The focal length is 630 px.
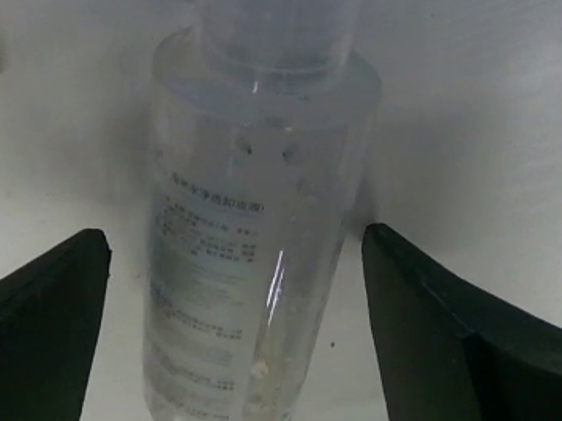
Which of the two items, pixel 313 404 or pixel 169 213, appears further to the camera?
pixel 313 404

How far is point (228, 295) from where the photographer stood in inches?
4.67

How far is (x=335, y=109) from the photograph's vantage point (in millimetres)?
105

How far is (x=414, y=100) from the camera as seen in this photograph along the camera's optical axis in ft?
0.427

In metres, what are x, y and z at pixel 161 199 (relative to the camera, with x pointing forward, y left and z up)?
(0.114, 0.022, 0.002)

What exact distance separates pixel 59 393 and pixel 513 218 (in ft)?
0.338

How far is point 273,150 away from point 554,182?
0.071 metres

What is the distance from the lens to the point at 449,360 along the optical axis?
0.087 meters

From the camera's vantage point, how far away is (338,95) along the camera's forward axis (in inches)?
4.23

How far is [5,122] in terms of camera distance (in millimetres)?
151

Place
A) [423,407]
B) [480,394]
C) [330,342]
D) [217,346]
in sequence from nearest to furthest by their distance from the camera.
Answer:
[480,394] → [423,407] → [217,346] → [330,342]

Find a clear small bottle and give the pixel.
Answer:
[247, 249]

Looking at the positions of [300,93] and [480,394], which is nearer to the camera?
[480,394]

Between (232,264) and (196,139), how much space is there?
2.5 cm

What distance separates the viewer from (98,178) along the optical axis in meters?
0.158

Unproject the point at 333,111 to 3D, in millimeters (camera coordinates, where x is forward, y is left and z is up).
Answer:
(104, -9, 17)

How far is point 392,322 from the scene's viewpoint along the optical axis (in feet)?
0.403

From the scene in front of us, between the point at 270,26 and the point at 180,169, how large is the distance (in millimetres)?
29
